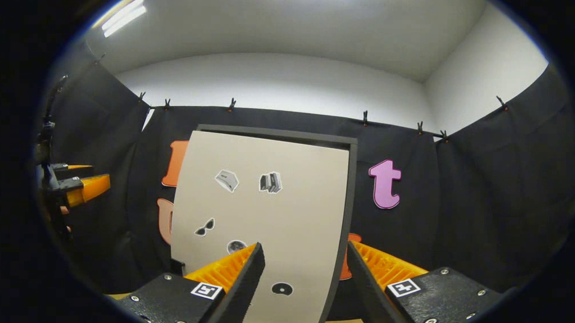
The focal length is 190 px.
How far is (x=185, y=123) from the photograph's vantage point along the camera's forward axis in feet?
2.54

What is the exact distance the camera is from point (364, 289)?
7.8 cm

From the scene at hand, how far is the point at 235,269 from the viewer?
102mm

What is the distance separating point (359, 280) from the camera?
9.0 centimetres

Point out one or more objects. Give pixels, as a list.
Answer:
- cabinet door [267,224]

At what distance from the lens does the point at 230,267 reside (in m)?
0.10

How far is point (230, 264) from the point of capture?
0.339ft
